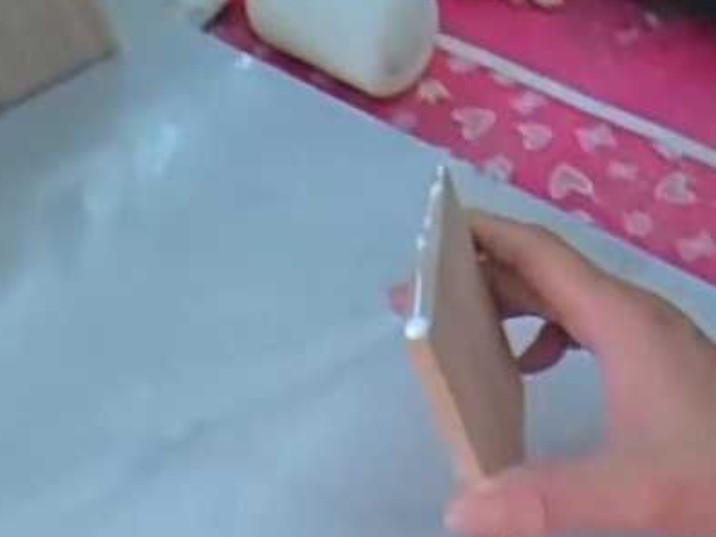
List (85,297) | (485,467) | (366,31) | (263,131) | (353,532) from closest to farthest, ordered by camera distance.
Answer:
1. (485,467)
2. (353,532)
3. (85,297)
4. (263,131)
5. (366,31)

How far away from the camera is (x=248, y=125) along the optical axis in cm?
59.1

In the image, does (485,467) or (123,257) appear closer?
(485,467)

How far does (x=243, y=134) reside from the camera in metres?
0.587

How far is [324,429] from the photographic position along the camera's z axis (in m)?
0.478

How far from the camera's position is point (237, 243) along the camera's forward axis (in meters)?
0.548

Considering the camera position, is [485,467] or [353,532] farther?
[353,532]

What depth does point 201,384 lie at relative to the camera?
491 mm

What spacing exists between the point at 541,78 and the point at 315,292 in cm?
19.2

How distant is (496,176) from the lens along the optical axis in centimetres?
58.3

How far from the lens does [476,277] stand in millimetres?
409

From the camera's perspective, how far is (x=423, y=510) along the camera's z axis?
45.4 cm

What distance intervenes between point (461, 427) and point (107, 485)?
0.596ft

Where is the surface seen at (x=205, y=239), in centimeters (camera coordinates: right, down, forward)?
(-7.0, -1.4, 55.3)

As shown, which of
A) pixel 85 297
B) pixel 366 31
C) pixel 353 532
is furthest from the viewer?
pixel 366 31

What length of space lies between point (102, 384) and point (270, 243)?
9.9 cm

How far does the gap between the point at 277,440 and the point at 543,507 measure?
150 mm

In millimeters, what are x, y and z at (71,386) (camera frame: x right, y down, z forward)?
(-117, 48, 501)

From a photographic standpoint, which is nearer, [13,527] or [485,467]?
[485,467]

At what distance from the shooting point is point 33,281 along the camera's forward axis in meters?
0.543

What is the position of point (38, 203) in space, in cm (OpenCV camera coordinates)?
(-15.2, -3.2, 58.1)

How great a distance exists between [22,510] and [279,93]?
25.2 centimetres

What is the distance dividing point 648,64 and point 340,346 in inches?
9.74
